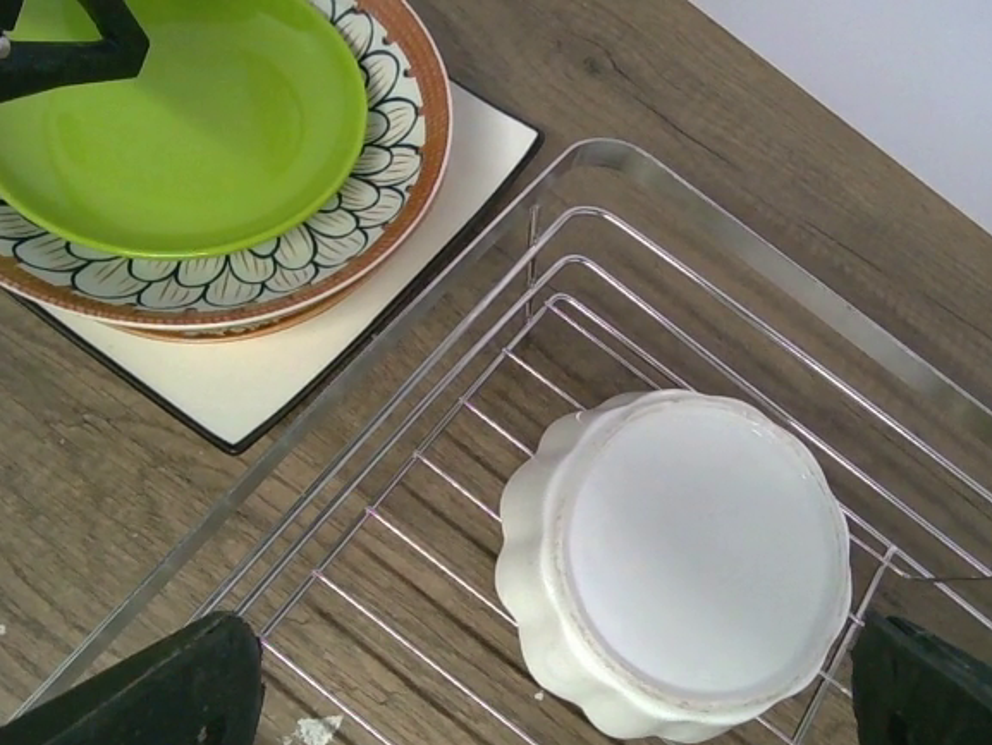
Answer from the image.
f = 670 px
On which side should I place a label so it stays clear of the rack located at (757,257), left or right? left
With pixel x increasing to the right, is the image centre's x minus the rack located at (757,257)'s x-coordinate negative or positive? negative
